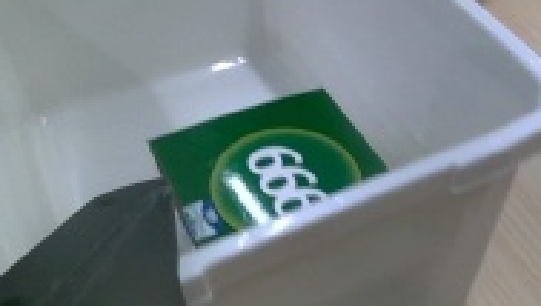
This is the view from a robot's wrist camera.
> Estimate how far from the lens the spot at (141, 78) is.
38.7 cm
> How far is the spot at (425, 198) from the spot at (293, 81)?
20.7 cm
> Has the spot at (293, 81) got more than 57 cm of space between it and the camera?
no
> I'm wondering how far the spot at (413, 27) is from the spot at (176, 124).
16.6 cm
